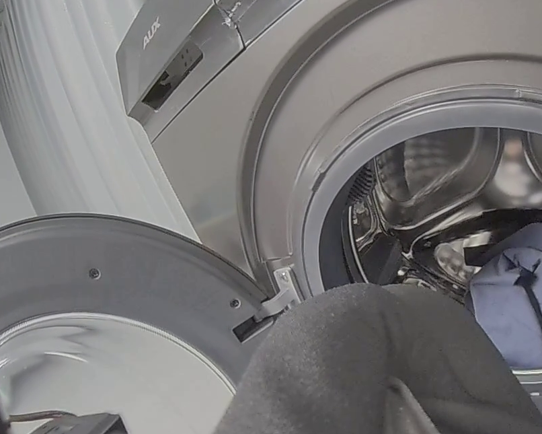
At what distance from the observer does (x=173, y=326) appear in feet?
1.035

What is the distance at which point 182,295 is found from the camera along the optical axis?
318 millimetres

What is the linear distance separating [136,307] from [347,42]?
0.898ft

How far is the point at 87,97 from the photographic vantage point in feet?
5.373

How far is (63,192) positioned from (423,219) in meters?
2.598

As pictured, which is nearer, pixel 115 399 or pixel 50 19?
pixel 115 399

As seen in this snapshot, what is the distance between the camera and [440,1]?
0.497 feet

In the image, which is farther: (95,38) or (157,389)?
(95,38)

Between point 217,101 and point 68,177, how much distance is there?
2.342 meters

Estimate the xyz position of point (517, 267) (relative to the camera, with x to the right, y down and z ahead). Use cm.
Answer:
(31.7, 7.2, 38.3)

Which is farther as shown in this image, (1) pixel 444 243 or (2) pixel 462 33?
(1) pixel 444 243

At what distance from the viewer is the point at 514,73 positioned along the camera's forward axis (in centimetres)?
14.5

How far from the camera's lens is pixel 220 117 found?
30.2 cm

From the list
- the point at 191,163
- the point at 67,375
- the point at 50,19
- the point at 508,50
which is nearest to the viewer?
the point at 508,50

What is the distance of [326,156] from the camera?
0.837 ft

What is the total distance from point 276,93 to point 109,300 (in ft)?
0.738

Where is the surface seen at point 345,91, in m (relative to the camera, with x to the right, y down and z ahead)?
(0.048, -0.084, 0.221)

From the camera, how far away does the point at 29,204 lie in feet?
11.334

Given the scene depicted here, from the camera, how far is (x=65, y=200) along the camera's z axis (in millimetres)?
2467

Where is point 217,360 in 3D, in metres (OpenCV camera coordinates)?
(-0.053, 0.134, 0.323)

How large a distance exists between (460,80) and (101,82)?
1664 mm

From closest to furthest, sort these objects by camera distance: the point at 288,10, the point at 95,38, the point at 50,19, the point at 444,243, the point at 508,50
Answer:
the point at 508,50 → the point at 288,10 → the point at 444,243 → the point at 95,38 → the point at 50,19

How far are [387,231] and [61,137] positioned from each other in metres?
2.208
